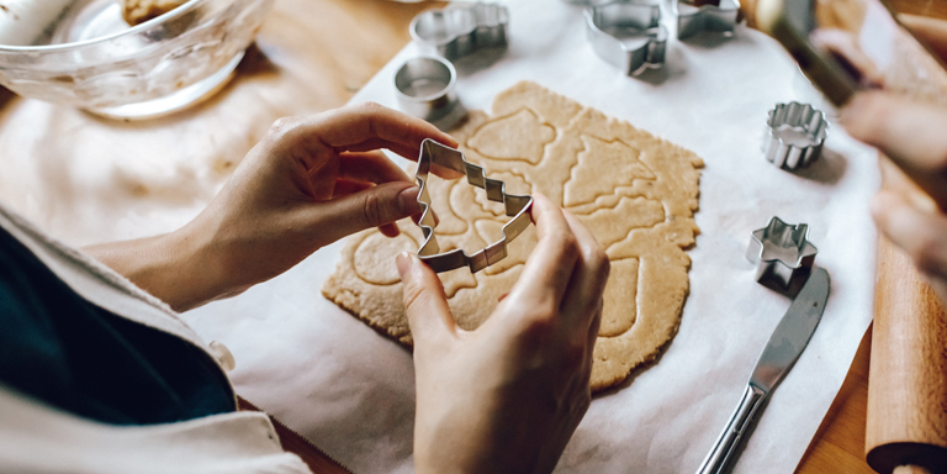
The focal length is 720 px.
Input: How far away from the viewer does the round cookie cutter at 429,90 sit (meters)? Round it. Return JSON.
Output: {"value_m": 0.51}
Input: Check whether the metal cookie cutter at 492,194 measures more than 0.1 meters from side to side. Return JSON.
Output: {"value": false}
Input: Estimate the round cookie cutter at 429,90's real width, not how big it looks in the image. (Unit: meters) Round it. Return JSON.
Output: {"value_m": 0.05}
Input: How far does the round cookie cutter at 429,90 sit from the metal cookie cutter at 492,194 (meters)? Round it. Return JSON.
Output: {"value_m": 0.17}
